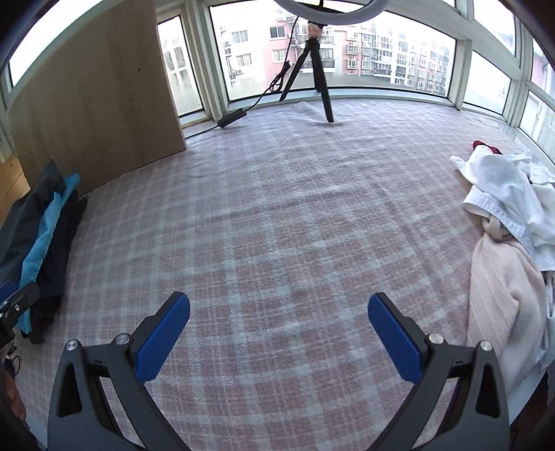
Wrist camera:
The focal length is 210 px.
The point at (206,273) is at a depth of 23.8 cm.
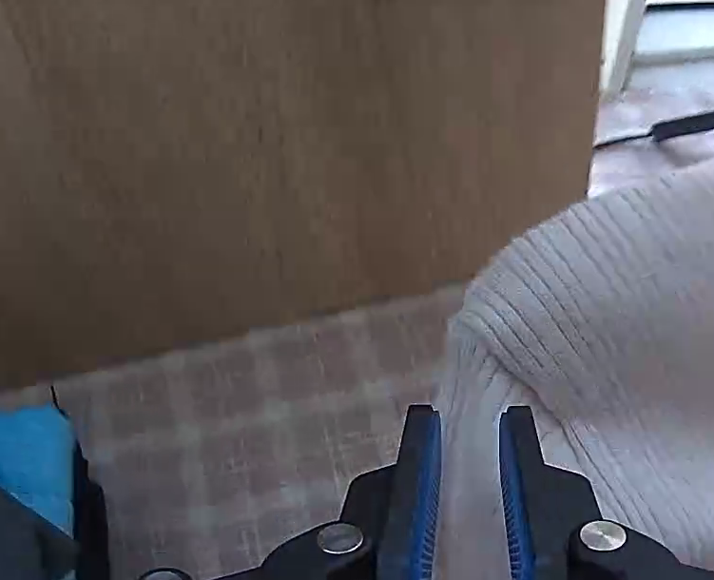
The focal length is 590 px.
The point at (544,93) is at a depth of 24.6 cm.
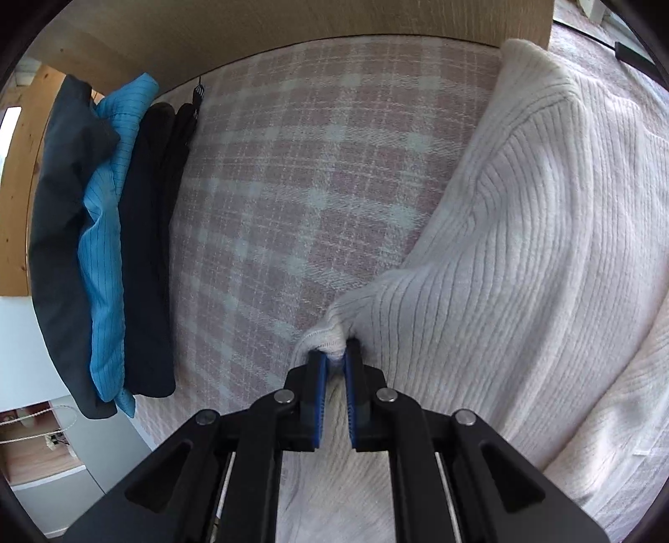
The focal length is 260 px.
The point at (320,77) is at a depth of 11.3 cm.
